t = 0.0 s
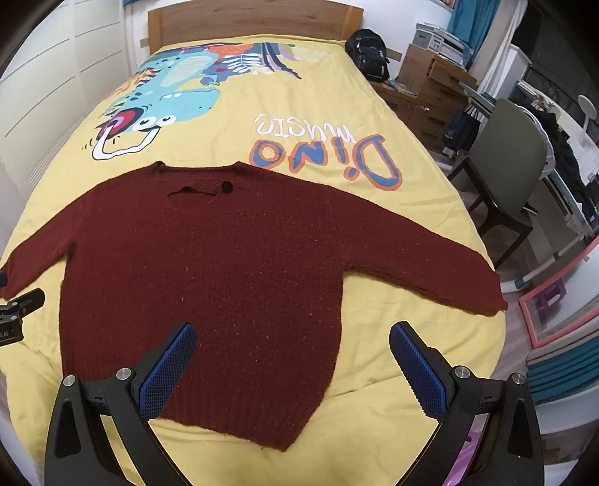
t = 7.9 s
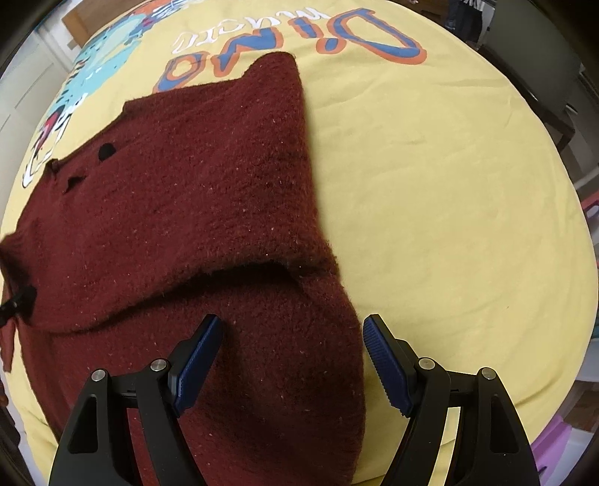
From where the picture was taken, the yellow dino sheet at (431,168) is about 14 cm away.
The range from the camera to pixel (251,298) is 13 cm.
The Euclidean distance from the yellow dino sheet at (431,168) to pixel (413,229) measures 5 cm.
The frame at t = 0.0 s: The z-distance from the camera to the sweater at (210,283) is 31 cm.
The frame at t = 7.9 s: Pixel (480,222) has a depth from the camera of 13 cm.
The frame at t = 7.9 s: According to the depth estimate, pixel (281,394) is 11 cm from the camera.
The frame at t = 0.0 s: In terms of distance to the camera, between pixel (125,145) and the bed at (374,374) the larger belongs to pixel (125,145).
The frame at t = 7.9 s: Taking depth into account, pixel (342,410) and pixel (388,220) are 12 cm apart.
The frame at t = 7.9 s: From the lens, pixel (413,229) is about 13 cm away.
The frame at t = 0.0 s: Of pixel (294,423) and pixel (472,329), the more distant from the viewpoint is pixel (472,329).
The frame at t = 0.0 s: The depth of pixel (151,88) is 67 cm.
